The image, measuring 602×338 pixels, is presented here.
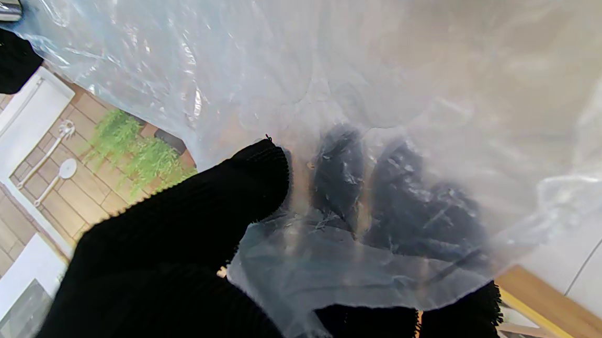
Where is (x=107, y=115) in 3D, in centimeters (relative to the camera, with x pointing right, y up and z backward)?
(-29.4, 8.1, -44.1)

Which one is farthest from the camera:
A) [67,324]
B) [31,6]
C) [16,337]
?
[16,337]

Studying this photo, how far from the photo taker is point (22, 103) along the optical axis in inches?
18.77

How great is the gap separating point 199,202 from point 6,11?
0.628 ft

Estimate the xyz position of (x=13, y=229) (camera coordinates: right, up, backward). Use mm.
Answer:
(-420, -88, -418)

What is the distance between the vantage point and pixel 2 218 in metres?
0.427

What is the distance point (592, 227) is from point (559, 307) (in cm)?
9.3

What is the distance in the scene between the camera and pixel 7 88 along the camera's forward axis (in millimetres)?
186

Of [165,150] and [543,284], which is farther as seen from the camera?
[165,150]

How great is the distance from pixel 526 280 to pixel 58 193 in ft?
2.035

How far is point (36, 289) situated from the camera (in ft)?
1.270

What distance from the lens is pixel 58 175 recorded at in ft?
1.403

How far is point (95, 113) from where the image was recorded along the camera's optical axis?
44.6 centimetres

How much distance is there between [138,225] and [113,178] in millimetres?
420

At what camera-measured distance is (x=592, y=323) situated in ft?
0.950

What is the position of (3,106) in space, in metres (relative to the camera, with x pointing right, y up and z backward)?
(-0.498, 0.104, -0.483)

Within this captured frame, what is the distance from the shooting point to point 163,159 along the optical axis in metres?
0.405

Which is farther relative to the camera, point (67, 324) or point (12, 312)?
point (12, 312)

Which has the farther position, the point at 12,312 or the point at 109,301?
the point at 12,312

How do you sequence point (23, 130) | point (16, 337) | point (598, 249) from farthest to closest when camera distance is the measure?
point (23, 130) > point (16, 337) > point (598, 249)

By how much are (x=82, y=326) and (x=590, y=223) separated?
431mm

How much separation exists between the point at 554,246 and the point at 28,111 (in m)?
0.763

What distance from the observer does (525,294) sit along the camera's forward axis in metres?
0.303
